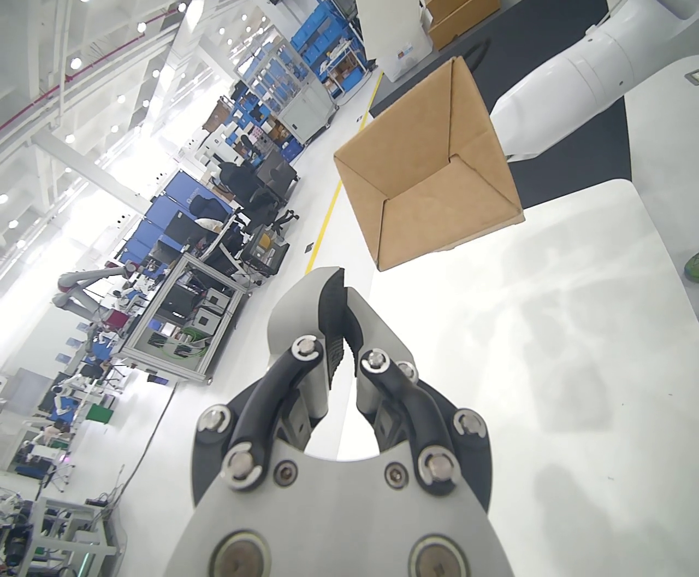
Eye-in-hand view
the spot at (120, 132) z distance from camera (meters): 5.70
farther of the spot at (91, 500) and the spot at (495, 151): spot at (91, 500)
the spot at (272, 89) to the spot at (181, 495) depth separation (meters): 3.04
